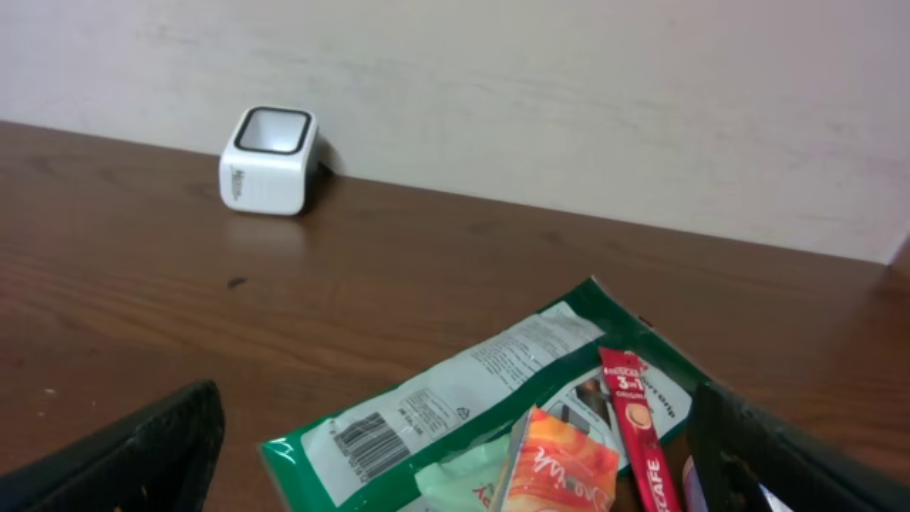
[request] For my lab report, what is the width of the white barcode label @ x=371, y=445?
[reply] 28mm
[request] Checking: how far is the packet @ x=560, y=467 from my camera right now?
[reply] 208mm
